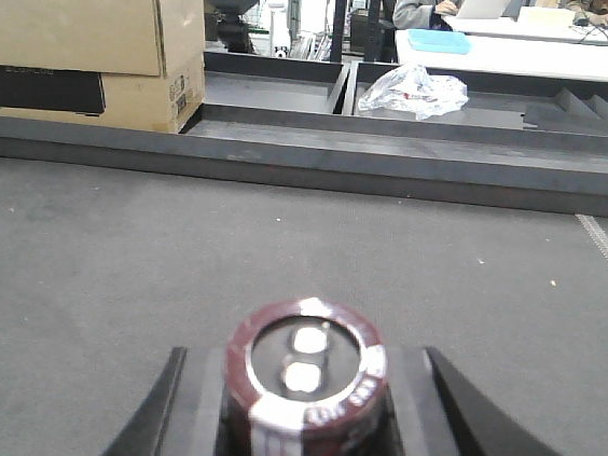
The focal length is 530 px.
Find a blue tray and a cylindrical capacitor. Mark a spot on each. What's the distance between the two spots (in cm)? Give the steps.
Blue tray: pixel (423, 40), depth ≈ 214.5 cm
Cylindrical capacitor: pixel (305, 361), depth ≈ 9.8 cm
Gap in the image plane ≈ 94.9 cm
Depth gap = 214.5 − 9.8 = 204.7 cm
Distance = √(gap in the image plane² + depth gap²) = √(94.9² + 204.7²) = 225.6 cm
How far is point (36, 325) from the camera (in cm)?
60.0
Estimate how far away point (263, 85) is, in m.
1.705
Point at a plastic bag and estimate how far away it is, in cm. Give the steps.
Pixel: (405, 88)
Opposite edges: (373, 84), (468, 99)
Span in pixels = √((468 − 373)² + (99 − 84)²) = 96 px
Physical span ≈ 27.5 cm
Depth = focal length × physical span / span in pixels = 530 × 27.5 / 96 = 151.8 cm
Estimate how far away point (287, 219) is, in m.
0.832
